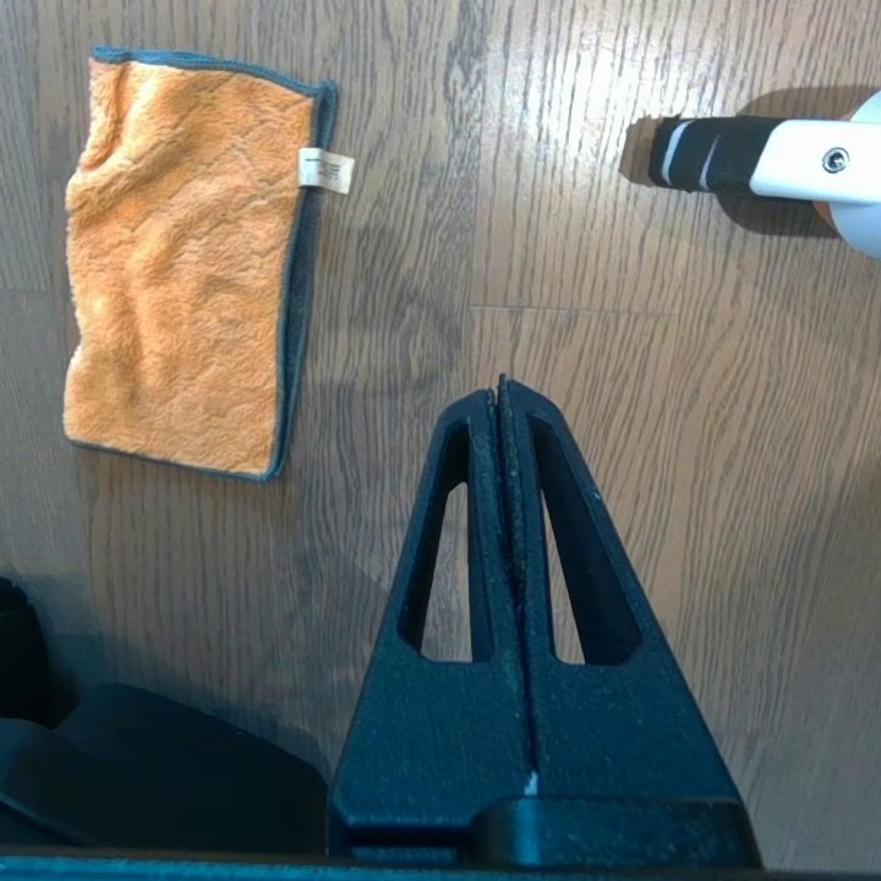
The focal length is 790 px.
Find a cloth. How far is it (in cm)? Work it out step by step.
Pixel: (189, 203)
Endpoints: (161, 459), (212, 58)
Size in pixels = √((212 − 161)² + (459 − 58)²) = 404 px
Real size ≈ 23.7 cm
Depth = focal length × real size / size in pixels = 790 × 23.7 / 404 = 46.3 cm
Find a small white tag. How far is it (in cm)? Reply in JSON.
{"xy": [324, 167], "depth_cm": 43.4}
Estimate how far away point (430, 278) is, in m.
0.462
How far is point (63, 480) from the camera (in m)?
0.520
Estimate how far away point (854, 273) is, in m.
0.456
